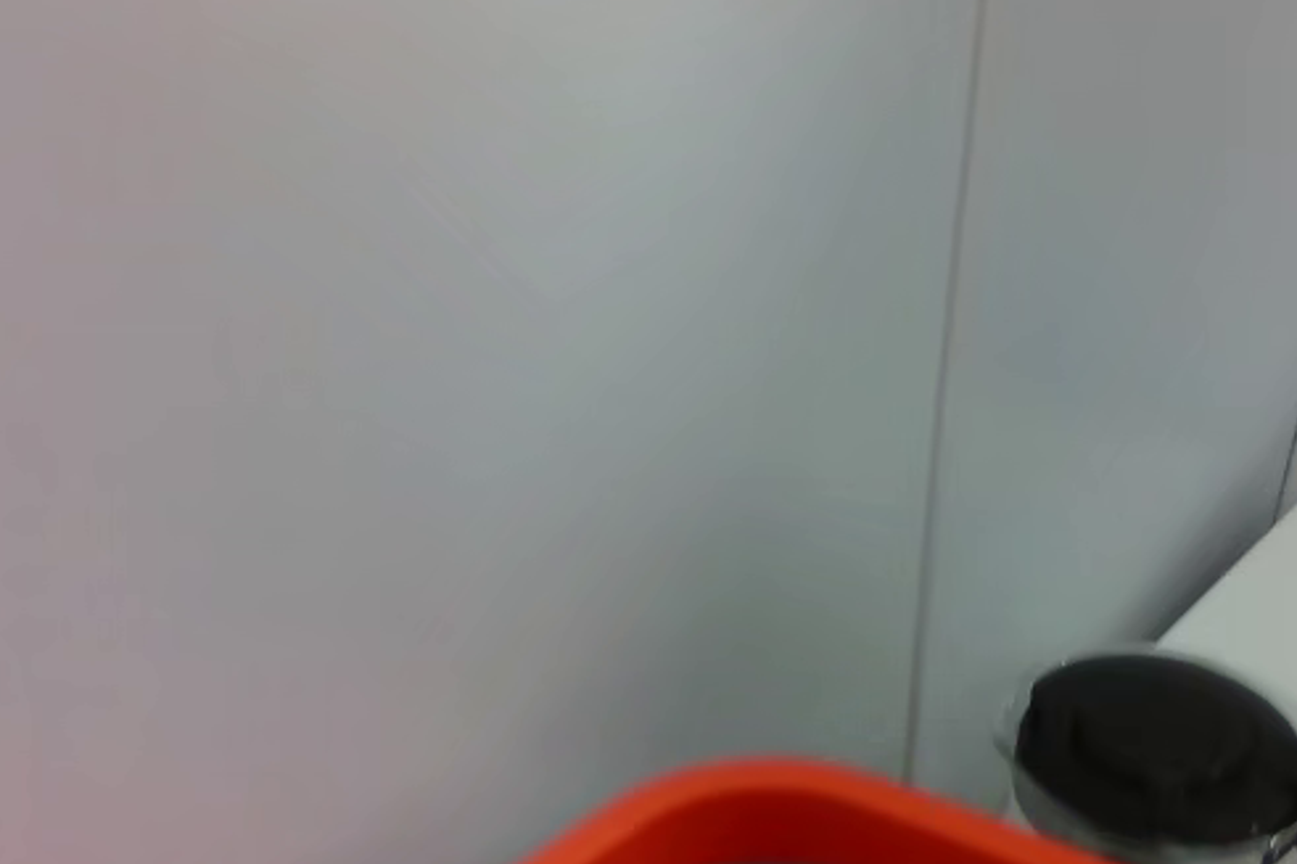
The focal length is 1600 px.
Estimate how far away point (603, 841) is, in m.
0.323
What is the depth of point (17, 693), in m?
0.252
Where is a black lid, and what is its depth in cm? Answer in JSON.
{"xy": [1155, 749], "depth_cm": 45.0}
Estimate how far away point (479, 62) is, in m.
0.272
